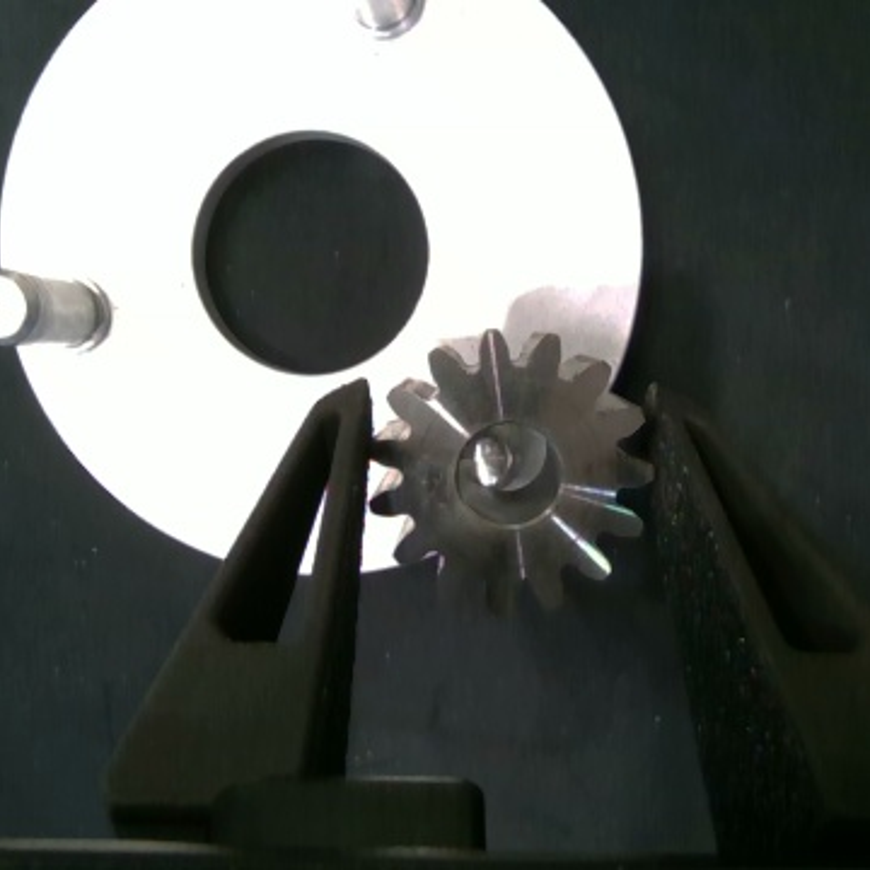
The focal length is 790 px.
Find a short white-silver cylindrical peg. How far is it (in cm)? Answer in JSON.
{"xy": [30, 310], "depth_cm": 14.6}
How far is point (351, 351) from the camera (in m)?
0.17
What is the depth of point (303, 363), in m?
0.17
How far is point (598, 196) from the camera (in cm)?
16.0
